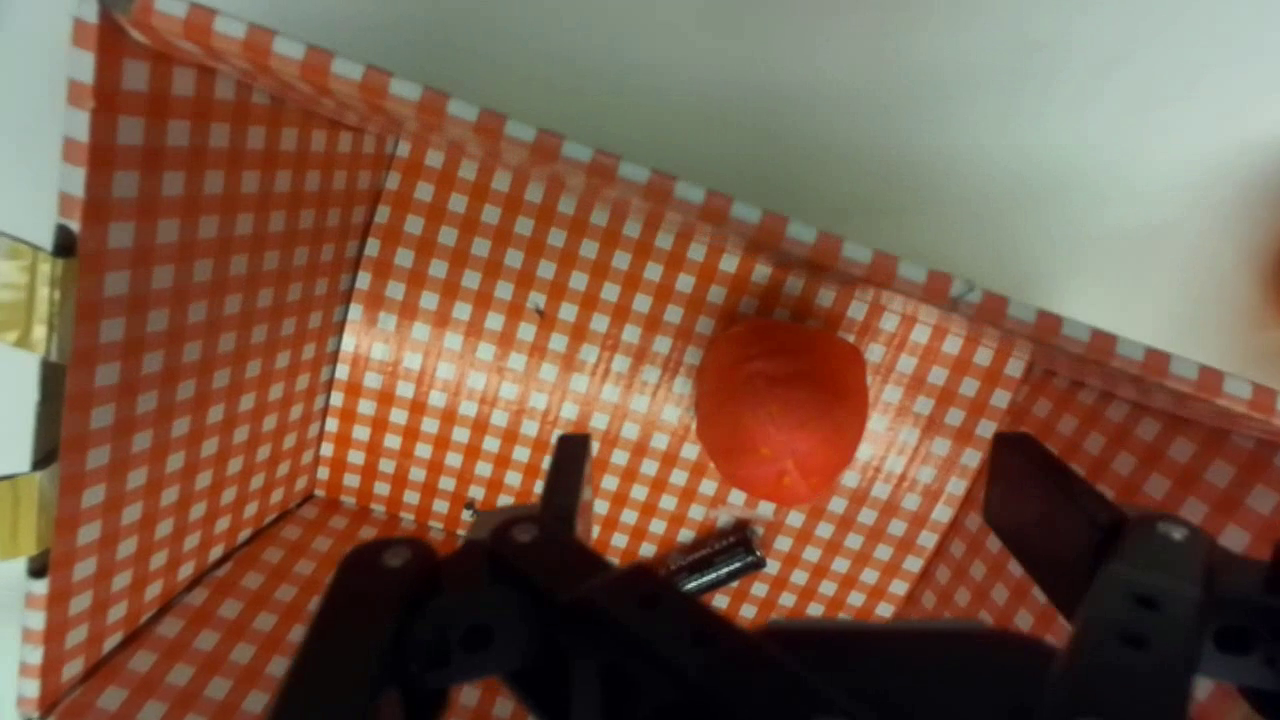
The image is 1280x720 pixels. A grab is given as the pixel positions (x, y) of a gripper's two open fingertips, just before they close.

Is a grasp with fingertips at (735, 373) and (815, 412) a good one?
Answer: No

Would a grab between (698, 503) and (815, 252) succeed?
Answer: No

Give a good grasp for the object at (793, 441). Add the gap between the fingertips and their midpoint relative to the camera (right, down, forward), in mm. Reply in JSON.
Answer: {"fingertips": [[678, 339], [869, 446]], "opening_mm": 68, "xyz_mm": [40, 10, 223]}

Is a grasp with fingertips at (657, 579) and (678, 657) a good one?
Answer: No

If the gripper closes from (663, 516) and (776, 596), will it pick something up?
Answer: Yes

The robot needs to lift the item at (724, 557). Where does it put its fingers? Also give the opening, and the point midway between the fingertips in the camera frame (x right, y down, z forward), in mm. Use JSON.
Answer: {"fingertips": [[700, 513], [744, 592]], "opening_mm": 35, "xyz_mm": [28, 67, 257]}

